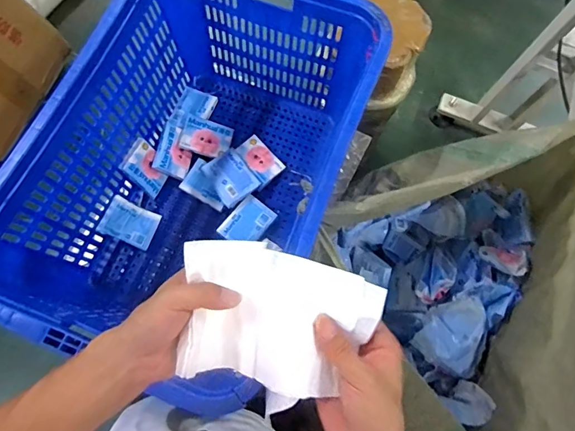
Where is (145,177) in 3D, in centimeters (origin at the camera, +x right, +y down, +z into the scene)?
(-34.5, -9.3, 100.9)

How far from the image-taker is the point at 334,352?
0.37 metres

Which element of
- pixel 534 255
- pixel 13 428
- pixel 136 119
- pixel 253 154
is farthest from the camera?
pixel 253 154

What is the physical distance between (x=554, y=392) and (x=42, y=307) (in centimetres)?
79.3

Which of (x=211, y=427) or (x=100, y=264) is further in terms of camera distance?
(x=100, y=264)

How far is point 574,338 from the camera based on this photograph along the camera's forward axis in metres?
0.63

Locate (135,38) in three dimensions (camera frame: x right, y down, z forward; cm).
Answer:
(-31.5, -36.6, 83.2)

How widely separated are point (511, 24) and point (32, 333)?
2.29 m

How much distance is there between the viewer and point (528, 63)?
1.37 m

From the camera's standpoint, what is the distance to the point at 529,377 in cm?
67.8

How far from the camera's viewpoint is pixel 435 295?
0.88 meters

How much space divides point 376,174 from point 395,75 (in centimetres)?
25.5

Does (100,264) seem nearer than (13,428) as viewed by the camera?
No

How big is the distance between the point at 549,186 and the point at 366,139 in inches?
17.28

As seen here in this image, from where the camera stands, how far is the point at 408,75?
1123mm

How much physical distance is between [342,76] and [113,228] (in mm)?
640

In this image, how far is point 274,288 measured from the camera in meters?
0.39

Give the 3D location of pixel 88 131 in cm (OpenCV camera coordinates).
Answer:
(-38.4, -16.3, 79.1)

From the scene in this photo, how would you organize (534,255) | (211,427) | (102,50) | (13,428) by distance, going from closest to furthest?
(13,428), (211,427), (102,50), (534,255)

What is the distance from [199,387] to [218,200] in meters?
0.53

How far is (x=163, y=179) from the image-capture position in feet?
3.44

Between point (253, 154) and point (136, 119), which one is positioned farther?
point (253, 154)

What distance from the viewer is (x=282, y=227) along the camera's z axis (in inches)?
41.38
